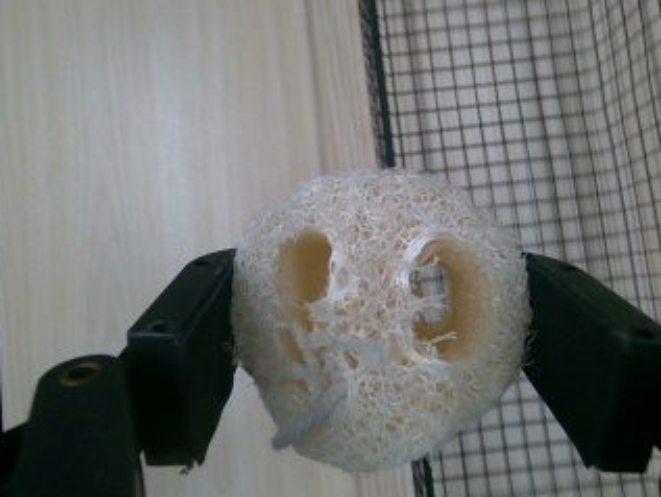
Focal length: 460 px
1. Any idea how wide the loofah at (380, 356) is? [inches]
2.3
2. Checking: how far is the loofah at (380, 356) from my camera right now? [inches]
3.2
